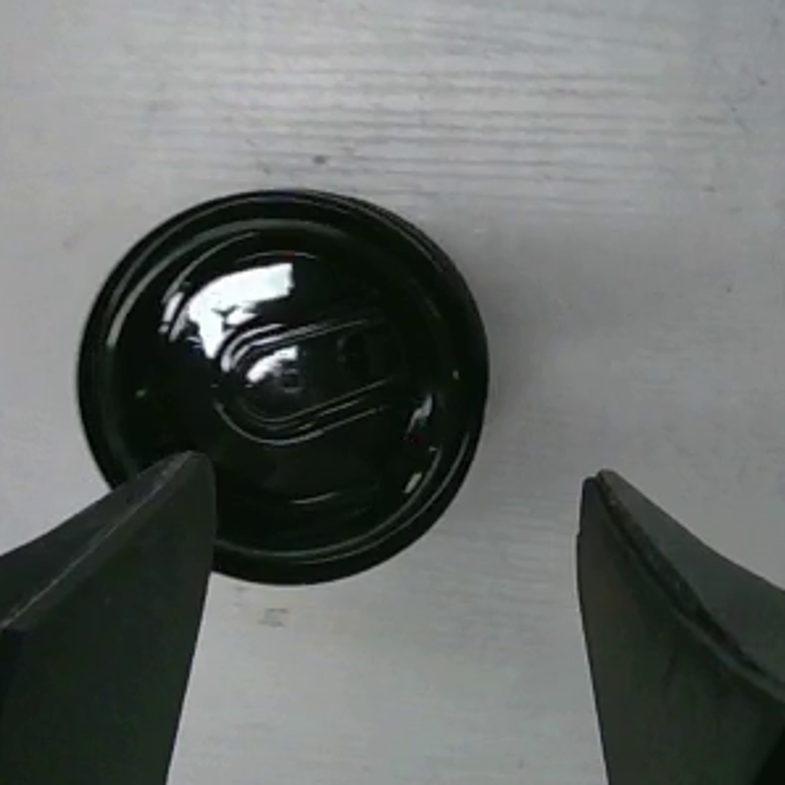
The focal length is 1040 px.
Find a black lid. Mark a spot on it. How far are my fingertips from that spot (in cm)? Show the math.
Where the fingertips would meet: at (391, 487), depth: about 14.9 cm
Black lid: at (288, 335), depth: about 23.1 cm
Forward = object depth - fingertip depth = 23.1 - 14.9 = 8.2 cm
Right of the fingertips: about -2.6 cm
Down from the fingertips: about -2.4 cm
Distance = sqrt(forward^2 + right^2 + down^2) = sqrt(8.2^2 + (-2.6)^2 + (-2.4)^2) = 8.9 cm
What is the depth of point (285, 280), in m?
0.23
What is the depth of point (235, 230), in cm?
21.9
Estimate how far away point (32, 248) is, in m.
0.29
